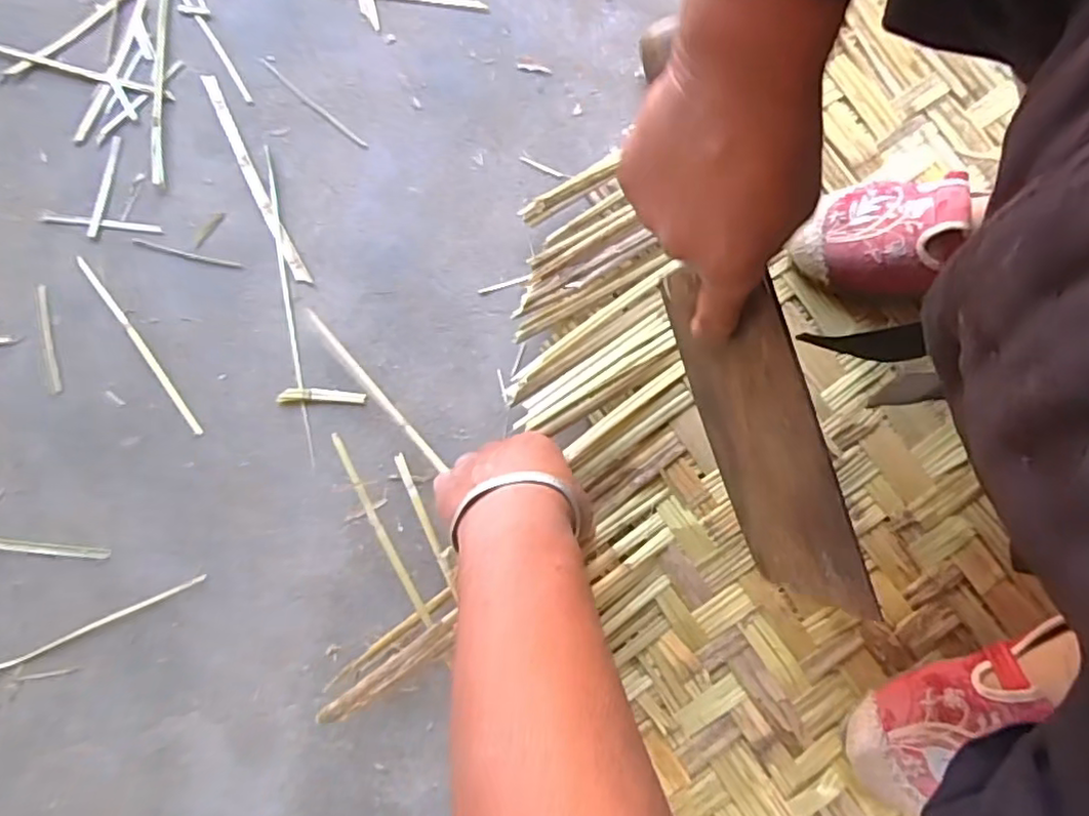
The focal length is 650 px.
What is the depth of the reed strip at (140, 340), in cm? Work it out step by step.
Endpoints: (78, 255), (202, 435)
Physical size ≈ 16.4 cm
Size in pixels = √((202 − 78)² + (435 − 255)²) = 219 px
Distance = focal length × physical size ÷ size in pixels = 650 × 16.4 ÷ 219 = 48.7 cm
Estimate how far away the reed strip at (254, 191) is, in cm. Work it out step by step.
Endpoints: (203, 75), (305, 283)
Physical size ≈ 18.4 cm
Size in pixels = √((305 − 203)² + (283 − 75)²) = 232 px
Distance = focal length × physical size ÷ size in pixels = 650 × 18.4 ÷ 232 = 51.6 cm
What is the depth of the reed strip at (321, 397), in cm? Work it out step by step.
Endpoints: (277, 396), (366, 397)
Physical size ≈ 6.5 cm
Size in pixels = √((366 − 277)² + (397 − 396)²) = 89 px
Distance = focal length × physical size ÷ size in pixels = 650 × 6.5 ÷ 89 = 47.5 cm
